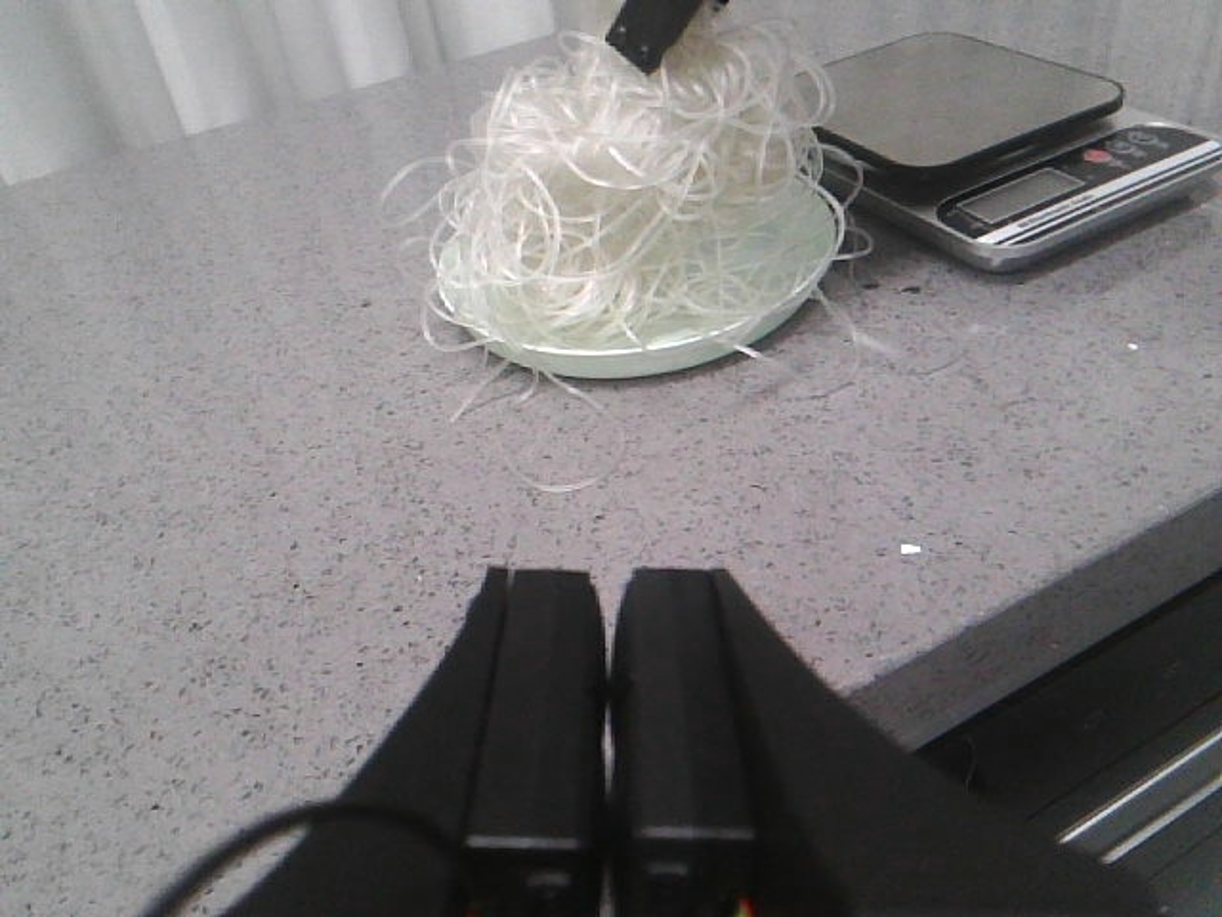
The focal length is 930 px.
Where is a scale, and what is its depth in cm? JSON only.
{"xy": [1003, 153], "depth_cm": 43.1}
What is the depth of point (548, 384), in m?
0.39
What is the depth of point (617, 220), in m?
0.36
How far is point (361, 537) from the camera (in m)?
0.33
